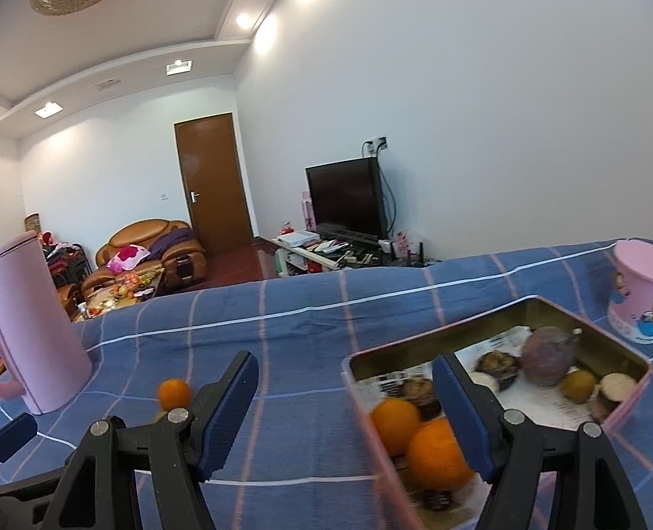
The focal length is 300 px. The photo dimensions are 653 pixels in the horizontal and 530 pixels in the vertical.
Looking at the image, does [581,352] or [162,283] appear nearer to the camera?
[581,352]

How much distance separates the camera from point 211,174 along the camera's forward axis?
3944 millimetres

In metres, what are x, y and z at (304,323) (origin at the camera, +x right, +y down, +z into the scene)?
(-0.023, 0.059, 0.292)

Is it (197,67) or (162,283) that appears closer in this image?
(162,283)

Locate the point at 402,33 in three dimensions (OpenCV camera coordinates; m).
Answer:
(0.362, -1.192, 1.131)

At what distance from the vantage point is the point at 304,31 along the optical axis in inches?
72.94

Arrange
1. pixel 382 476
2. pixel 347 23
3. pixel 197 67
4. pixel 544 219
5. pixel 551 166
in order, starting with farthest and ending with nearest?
pixel 197 67 → pixel 347 23 → pixel 544 219 → pixel 551 166 → pixel 382 476

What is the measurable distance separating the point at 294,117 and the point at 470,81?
5.780 ft

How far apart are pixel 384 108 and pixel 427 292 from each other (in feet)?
4.862

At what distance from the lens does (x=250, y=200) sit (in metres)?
4.294

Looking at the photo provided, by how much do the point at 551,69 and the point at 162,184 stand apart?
4308 millimetres

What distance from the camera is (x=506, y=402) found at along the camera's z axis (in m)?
0.179

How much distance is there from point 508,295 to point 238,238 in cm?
434.8

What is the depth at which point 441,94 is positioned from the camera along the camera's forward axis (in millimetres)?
1102

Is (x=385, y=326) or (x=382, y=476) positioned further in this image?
(x=385, y=326)

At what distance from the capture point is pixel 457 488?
12.6 cm

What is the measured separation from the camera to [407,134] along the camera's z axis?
137.3 centimetres

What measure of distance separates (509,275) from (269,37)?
3.323 m

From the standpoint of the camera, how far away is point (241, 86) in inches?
139.76

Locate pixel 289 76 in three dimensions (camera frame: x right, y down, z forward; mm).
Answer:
(-358, -1702, 2268)

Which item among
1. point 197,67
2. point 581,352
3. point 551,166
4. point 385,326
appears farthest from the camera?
point 197,67

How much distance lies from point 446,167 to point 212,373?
4.227ft

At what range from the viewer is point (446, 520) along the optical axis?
10.8cm
